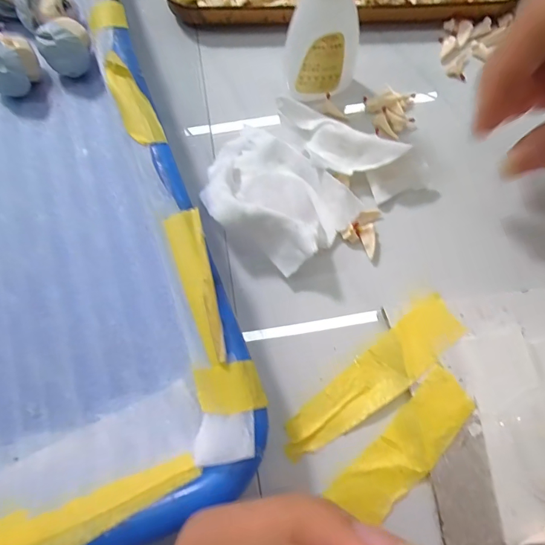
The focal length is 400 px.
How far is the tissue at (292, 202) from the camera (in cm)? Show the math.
Endpoints: (221, 148), (329, 246)
True size ≈ 6.3 cm
Size in the image = sqrt((329 - 221)^2 + (246 - 148)^2) = 146 px
Depth = focal length * true size / size in the image = 400 * 6.3 / 146 = 17.3 cm
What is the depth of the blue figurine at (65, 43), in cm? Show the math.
Endpoints: (62, 17), (62, 76)
True size ≈ 2.9 cm
Size in the image = 76 - 17 = 59 px
Depth = focal length * true size / size in the image = 400 * 2.9 / 59 = 19.7 cm
